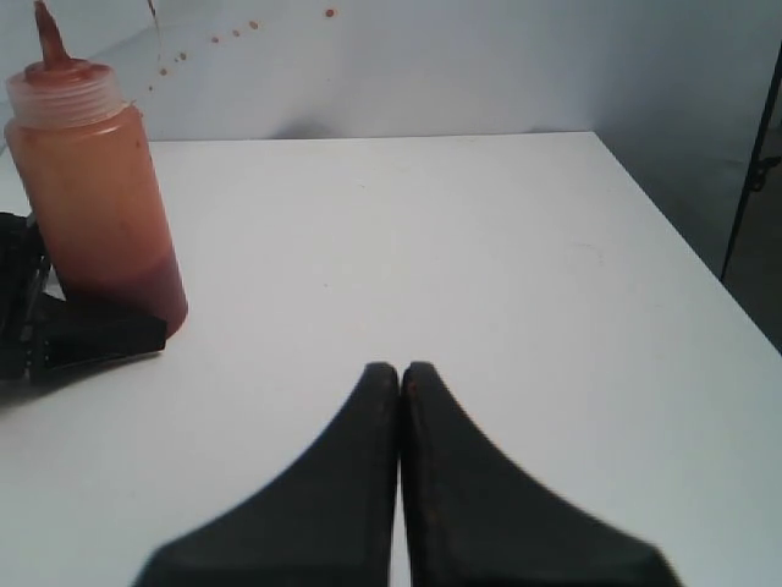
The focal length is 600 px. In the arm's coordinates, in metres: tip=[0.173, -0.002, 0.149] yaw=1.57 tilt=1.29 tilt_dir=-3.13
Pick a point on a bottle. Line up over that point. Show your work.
Bottle: pixel (75, 137)
Where the gripper would land: below the image
Gap right in the image ≈ -0.175 m
Gap up in the image ≈ 0.237 m
Image right, in the arm's axes = (cos(yaw), sin(yaw)) = (cos(1.57), sin(1.57)) = (0.001, 1.000)
Image up, in the arm's axes = (-sin(yaw), cos(yaw)) = (-1.000, 0.001)
Move = gap right · image right + gap up · image up = -0.175 · (0.001, 1.000) + 0.237 · (-1.000, 0.001) = (-0.237, -0.175) m
Target = tip + move = (0.173, -0.002) + (-0.237, -0.175) = (-0.064, -0.177) m
Length of the move = √((-0.237)² + (-0.175)²) = 0.295 m
Lined up before the move (within 0.02 m)? 0.295 ≥ 0.02, so no
